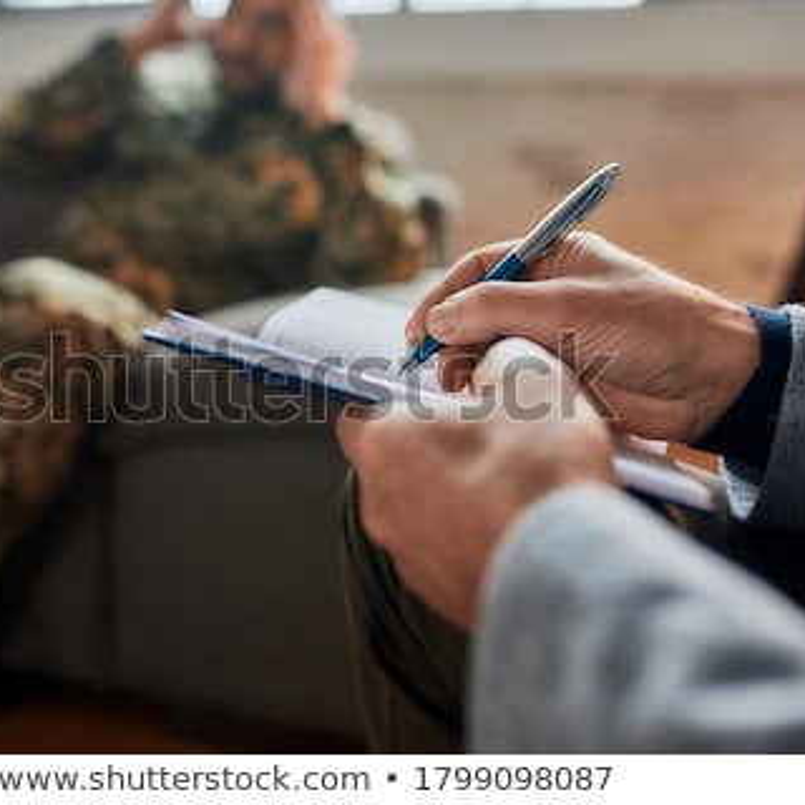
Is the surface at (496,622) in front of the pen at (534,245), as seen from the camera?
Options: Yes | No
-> Yes
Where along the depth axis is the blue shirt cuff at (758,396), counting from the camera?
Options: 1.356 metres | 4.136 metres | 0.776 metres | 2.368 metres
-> 0.776 metres
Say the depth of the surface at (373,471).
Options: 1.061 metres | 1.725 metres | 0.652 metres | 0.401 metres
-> 0.652 metres
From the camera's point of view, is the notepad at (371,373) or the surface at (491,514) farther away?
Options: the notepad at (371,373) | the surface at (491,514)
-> the notepad at (371,373)
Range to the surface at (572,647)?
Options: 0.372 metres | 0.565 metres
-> 0.565 metres
